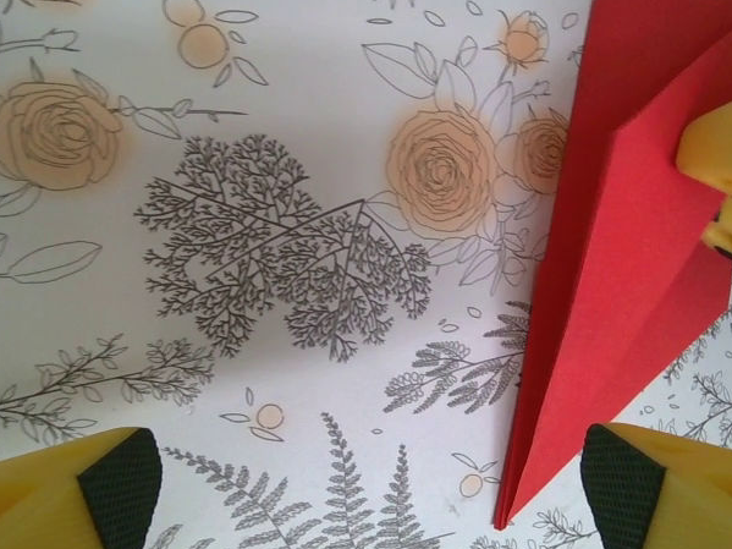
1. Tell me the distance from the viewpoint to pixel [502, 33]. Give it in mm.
158 millimetres
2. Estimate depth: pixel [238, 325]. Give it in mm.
131 millimetres
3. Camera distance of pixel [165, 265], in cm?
12.4 centimetres
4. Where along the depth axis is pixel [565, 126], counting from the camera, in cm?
16.8 centimetres
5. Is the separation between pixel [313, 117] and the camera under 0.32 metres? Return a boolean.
True
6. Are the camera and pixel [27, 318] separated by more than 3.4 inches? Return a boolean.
True
